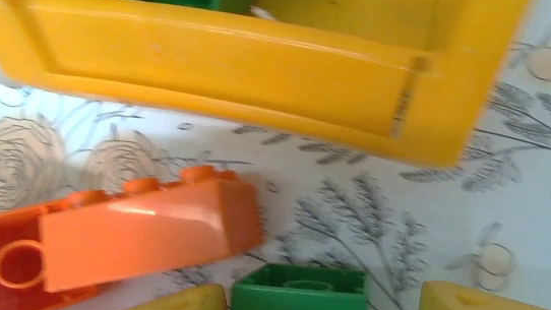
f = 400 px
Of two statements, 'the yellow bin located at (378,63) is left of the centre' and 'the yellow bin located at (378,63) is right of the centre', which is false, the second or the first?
the first
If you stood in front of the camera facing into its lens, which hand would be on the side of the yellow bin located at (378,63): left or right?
left
